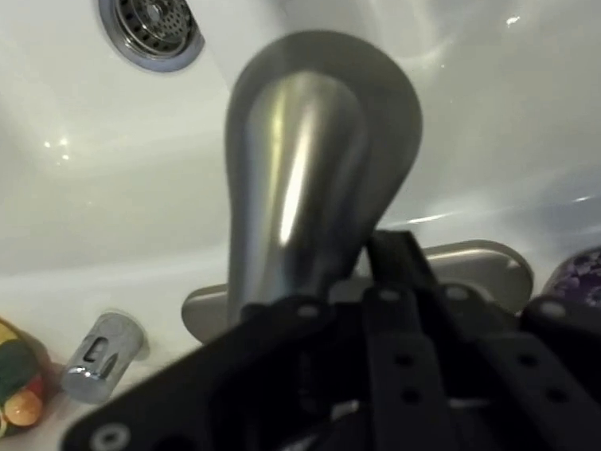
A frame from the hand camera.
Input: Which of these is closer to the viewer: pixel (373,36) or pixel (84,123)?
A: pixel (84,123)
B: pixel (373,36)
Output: B
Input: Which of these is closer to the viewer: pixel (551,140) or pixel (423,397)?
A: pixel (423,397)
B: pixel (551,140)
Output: A
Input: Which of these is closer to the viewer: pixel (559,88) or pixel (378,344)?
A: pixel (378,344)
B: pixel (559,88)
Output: A
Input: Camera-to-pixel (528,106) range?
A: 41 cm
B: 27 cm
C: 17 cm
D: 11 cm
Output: A
